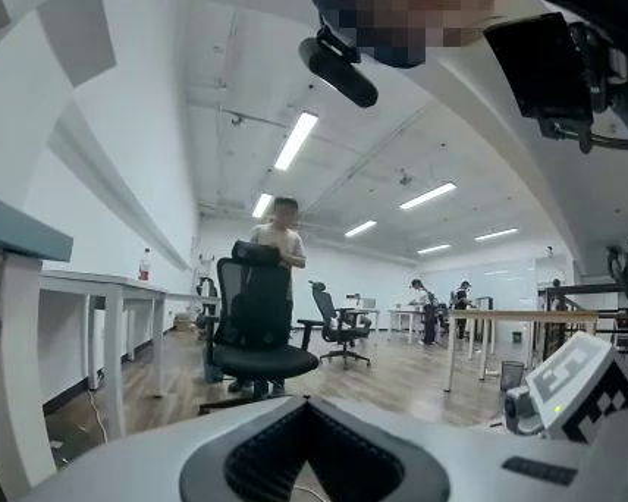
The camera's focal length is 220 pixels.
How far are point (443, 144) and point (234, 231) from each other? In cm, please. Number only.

501.7

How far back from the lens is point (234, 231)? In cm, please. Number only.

570.5

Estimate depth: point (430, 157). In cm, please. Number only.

359.1

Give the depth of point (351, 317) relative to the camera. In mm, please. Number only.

3250

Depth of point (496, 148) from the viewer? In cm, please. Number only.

156.3

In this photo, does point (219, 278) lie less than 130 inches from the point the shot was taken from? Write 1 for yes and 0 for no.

1

